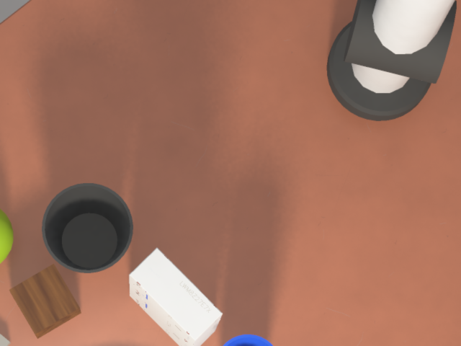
(1) how far the box at [173, 300] from the block at [45, 300]
[meters] Answer in JSON.
Solution: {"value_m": 0.18}
(2) Camera-to-cup at [87, 228] range? [meters] Answer in JSON.
Solution: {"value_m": 2.02}
(3) distance from pixel [168, 309] to the cup at [87, 228]? [meters] Answer in JSON.
Solution: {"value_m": 0.22}
(4) how far away is the block at [45, 300] from the camera in this shot
[meters] Answer in JSON.
Solution: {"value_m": 1.96}
